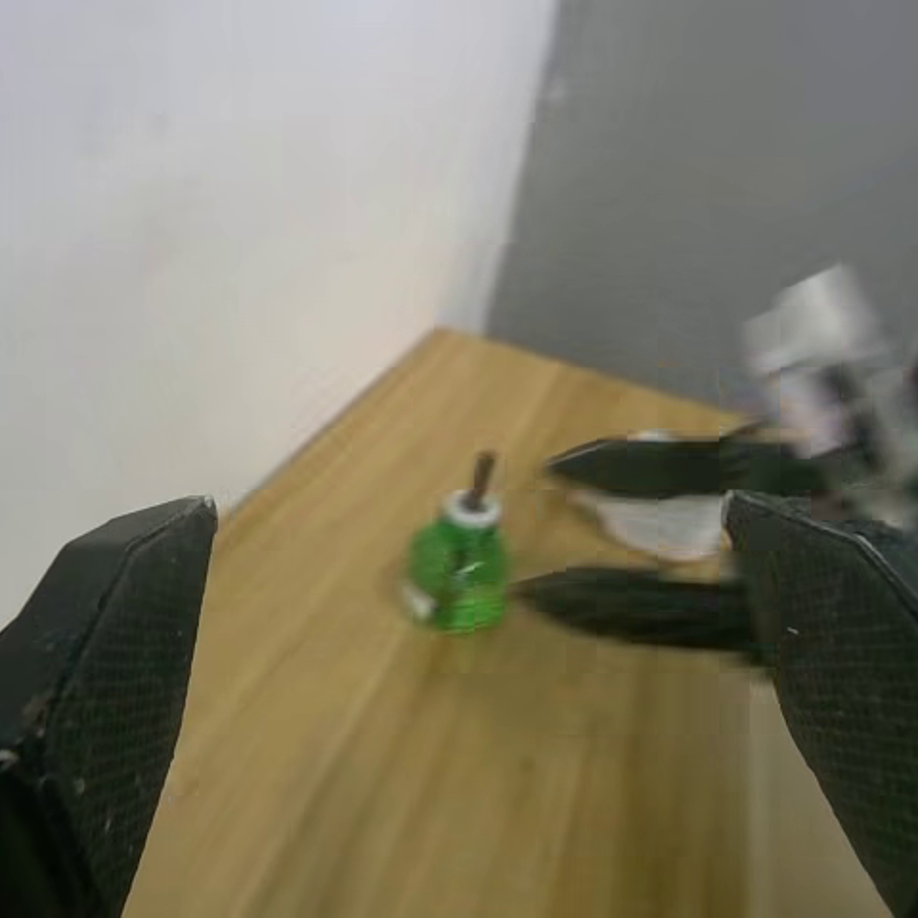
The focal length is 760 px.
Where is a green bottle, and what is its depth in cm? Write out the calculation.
Pixel: (458, 555)
Opposite edges: (412, 543), (503, 543)
Apparent span = 503 − 412 = 91 px
Actual span ≈ 3.8 cm
Distance = focal length × actual span / apparent span = 760 × 3.8 / 91 = 31.7 cm
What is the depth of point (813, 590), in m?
0.082
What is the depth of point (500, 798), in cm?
24.7
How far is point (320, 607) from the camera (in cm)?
31.2
